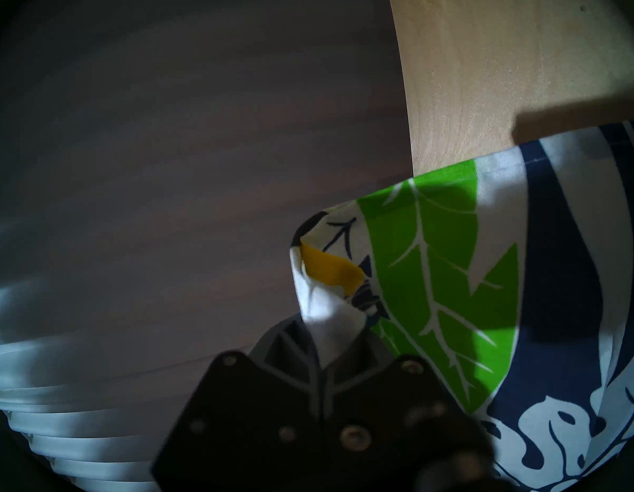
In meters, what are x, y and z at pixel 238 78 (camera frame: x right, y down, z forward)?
(-0.209, -0.440, 0.626)

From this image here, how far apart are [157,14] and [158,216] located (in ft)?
1.78

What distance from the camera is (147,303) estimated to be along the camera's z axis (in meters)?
0.78

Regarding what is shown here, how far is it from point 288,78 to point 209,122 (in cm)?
24.6

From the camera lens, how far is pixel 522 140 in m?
0.14

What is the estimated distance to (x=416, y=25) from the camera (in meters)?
0.20

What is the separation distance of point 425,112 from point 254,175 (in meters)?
0.58

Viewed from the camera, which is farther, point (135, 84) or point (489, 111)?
point (135, 84)

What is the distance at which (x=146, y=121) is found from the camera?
0.61m

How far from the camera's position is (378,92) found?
72.9 cm

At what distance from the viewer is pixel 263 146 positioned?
70.6 centimetres

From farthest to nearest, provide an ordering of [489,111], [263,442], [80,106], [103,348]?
[103,348] > [80,106] > [489,111] > [263,442]

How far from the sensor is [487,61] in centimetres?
14.6

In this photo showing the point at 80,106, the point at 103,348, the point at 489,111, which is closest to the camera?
the point at 489,111

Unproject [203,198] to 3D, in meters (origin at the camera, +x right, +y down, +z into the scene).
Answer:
(-0.324, -0.134, 0.716)

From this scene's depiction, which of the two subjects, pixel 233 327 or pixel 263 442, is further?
pixel 233 327

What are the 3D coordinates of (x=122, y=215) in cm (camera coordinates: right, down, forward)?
(-55.4, -8.4, 67.6)

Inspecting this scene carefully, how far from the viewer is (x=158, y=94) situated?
1.939ft

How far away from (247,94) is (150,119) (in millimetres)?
264

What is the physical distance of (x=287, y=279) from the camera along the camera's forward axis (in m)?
0.86

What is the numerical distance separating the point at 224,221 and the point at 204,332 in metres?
0.40

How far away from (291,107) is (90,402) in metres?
1.36
